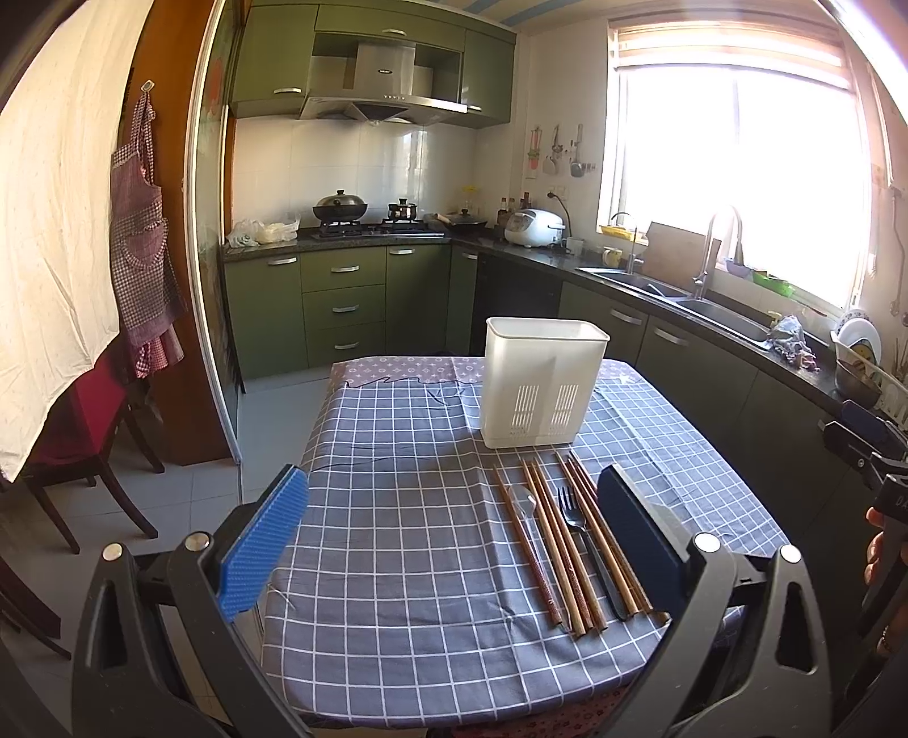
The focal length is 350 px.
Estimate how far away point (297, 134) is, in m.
1.652
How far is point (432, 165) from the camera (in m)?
2.176
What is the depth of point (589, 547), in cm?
30.1
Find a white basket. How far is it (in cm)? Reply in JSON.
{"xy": [540, 362], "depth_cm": 38.3}
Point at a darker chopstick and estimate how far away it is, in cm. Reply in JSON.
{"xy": [556, 619], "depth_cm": 23.1}
